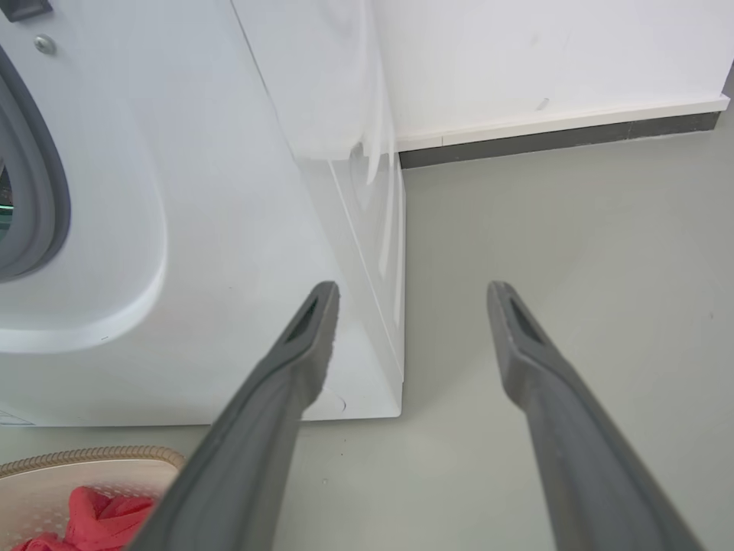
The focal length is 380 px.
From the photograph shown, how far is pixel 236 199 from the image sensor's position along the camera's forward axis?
21.9cm

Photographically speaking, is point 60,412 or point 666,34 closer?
point 60,412

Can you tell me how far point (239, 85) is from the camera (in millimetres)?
170

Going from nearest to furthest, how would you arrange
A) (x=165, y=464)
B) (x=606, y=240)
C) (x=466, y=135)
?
(x=165, y=464) < (x=606, y=240) < (x=466, y=135)

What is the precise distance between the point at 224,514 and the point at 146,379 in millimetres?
416

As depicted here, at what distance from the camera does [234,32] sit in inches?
6.11

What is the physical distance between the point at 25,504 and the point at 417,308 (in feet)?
1.73

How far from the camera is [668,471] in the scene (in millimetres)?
368

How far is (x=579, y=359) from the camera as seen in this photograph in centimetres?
47.5

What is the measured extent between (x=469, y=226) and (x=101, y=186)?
0.57 metres

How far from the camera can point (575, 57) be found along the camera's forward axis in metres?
0.65

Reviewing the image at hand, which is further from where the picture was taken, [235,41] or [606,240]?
[606,240]

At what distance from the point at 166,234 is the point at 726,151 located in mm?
969

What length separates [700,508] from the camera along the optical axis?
33.9cm

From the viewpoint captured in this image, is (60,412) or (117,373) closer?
(117,373)

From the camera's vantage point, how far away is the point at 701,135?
2.304 feet

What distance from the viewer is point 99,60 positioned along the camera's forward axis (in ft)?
0.60

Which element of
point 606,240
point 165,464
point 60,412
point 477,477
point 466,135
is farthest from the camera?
point 466,135

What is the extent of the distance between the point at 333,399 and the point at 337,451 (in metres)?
0.10

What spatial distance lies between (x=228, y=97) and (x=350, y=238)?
0.14 meters

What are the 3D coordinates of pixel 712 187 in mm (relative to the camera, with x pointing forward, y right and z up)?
(608, 632, 163)

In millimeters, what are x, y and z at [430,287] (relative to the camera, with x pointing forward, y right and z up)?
(620, 105, -19)

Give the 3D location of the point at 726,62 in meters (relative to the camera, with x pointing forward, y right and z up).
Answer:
(0.612, 0.681, 0.407)
